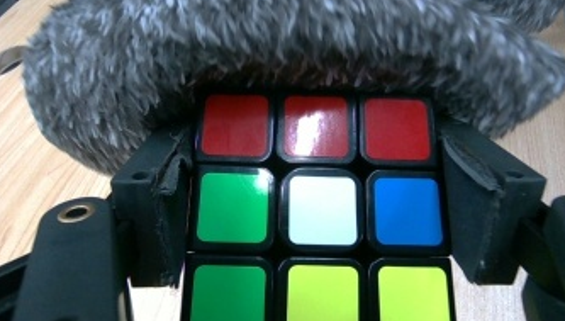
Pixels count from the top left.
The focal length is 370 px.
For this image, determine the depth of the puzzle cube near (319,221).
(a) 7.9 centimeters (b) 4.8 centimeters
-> a
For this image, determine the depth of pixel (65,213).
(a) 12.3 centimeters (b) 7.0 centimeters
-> b
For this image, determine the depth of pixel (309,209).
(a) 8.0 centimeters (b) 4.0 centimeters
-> a
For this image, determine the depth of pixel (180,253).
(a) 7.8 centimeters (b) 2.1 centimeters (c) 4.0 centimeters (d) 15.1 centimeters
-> a
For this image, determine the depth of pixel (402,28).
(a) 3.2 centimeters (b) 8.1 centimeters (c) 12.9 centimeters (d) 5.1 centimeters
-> b
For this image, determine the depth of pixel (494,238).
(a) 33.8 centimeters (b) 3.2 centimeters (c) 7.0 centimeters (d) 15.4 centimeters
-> c
